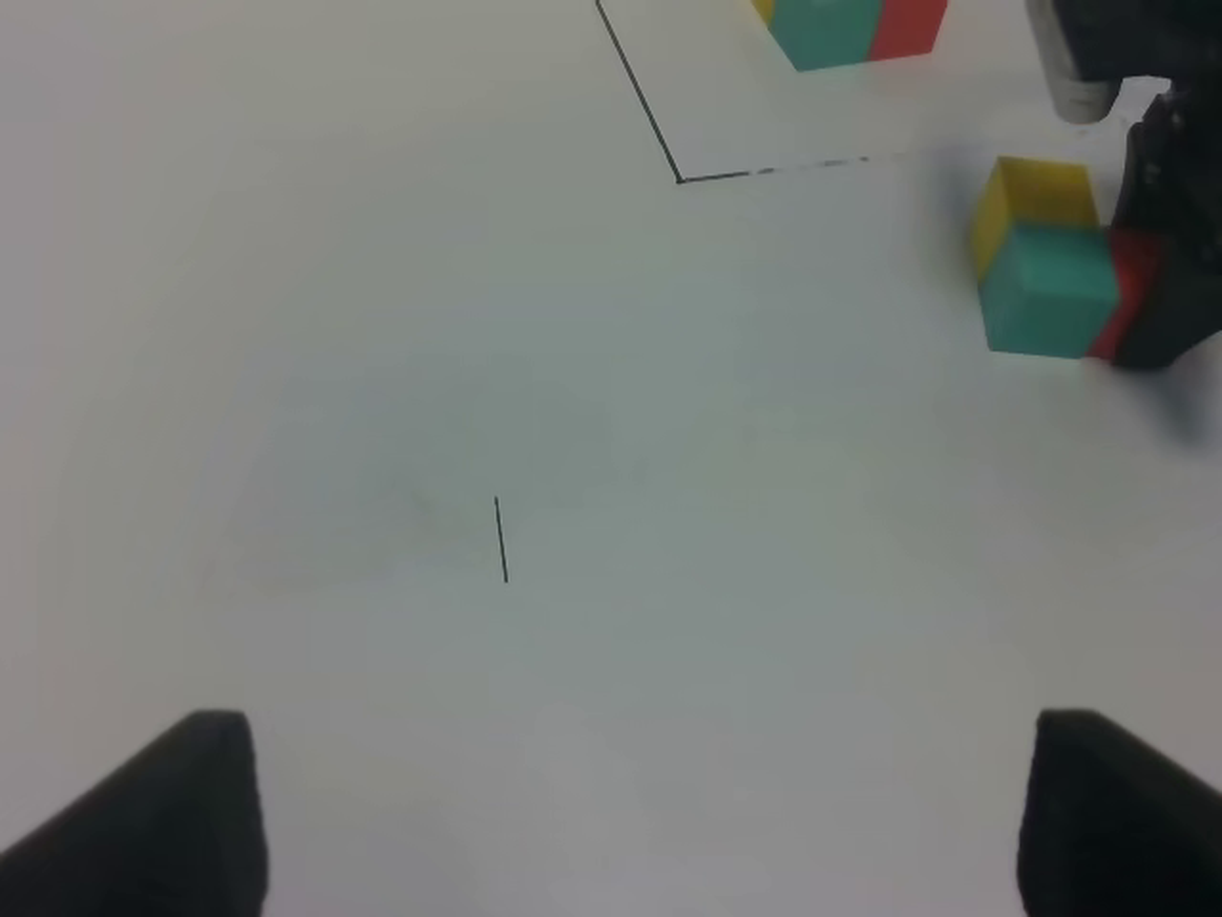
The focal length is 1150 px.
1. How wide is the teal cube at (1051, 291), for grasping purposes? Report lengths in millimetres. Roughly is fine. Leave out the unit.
56
